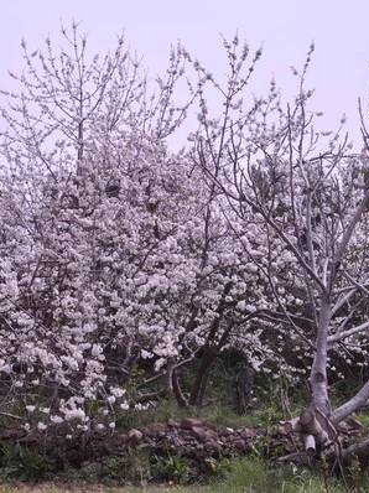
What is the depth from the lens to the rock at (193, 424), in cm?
712.1
